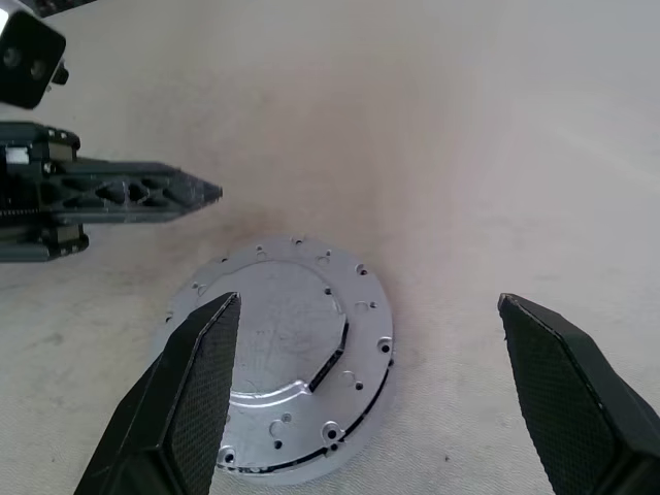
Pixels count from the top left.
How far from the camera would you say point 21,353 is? 21.8 cm
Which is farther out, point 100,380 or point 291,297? point 100,380
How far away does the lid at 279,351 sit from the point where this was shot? 16.1 cm
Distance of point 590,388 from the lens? 6.6 cm
